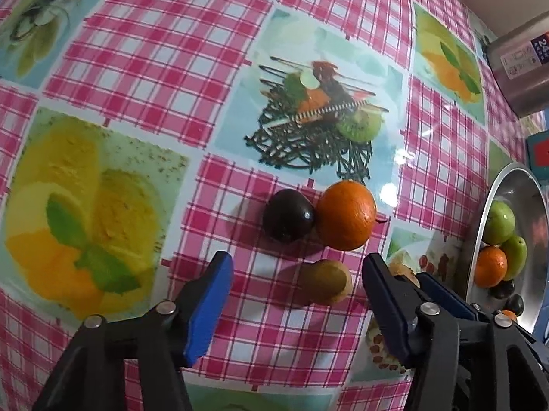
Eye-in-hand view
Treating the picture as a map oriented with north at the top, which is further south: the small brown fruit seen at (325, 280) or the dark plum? the small brown fruit
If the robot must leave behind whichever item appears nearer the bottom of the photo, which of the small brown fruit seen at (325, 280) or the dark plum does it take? the dark plum
